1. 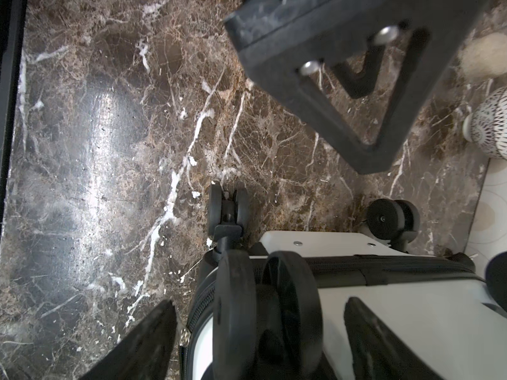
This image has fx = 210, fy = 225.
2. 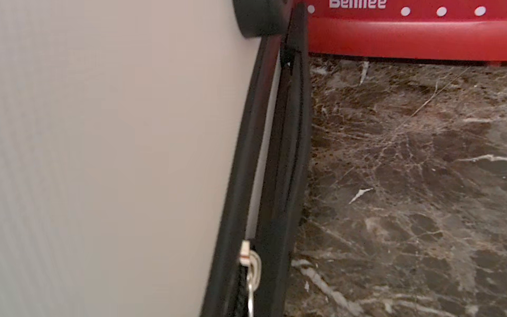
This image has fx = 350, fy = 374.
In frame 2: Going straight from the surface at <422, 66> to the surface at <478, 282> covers 7 inches.
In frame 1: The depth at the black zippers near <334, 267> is 7 inches.
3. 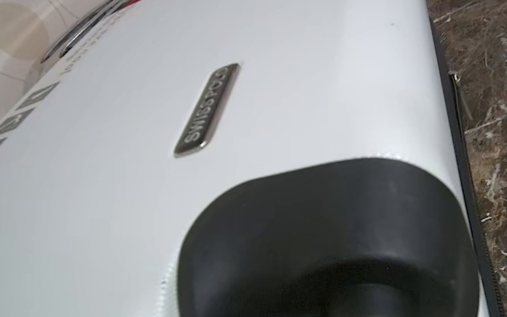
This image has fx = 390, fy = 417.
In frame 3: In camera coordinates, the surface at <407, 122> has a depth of 5 inches.
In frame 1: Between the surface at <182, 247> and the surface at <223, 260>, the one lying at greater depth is the surface at <182, 247>.
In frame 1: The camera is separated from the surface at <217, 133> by 11 inches.
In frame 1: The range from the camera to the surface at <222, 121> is 11 inches.
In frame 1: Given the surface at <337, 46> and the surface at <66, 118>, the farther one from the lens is the surface at <66, 118>.
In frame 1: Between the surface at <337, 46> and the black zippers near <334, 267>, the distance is 7 inches.
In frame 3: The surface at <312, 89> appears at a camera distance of 6 inches.
